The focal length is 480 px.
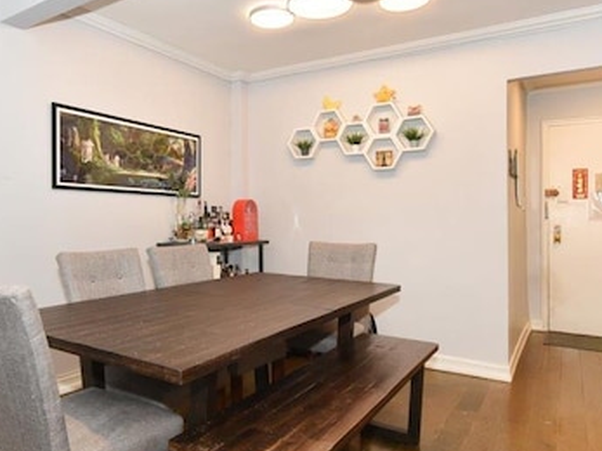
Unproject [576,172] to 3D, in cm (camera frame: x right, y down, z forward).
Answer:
(253, -51, 487)

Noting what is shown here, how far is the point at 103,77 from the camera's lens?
10.3 feet

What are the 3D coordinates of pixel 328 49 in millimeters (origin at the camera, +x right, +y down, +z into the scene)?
(198, -1420, 3867)

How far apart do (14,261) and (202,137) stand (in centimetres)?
193

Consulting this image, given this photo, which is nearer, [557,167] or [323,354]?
[323,354]

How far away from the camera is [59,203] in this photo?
286 cm

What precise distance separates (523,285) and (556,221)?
72cm

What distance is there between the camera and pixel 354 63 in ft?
13.3

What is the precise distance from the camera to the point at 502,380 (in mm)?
3557

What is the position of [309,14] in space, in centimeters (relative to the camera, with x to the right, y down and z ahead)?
(3, -123, 278)

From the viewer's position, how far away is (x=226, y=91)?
4.42 metres

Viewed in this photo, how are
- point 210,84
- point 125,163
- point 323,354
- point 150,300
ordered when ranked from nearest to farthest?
point 150,300 < point 323,354 < point 125,163 < point 210,84

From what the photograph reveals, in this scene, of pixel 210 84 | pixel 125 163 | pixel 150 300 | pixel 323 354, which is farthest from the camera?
pixel 210 84

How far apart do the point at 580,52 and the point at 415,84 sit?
3.43ft

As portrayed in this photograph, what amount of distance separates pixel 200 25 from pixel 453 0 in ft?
5.40

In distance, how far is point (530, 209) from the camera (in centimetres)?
501

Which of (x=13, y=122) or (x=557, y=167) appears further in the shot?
(x=557, y=167)

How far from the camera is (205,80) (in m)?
4.14

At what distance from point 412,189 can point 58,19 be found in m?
2.80

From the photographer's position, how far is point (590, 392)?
3368 millimetres

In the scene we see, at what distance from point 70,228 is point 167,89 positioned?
1.41m

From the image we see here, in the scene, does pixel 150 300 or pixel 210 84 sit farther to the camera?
pixel 210 84

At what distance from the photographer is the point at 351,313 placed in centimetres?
248
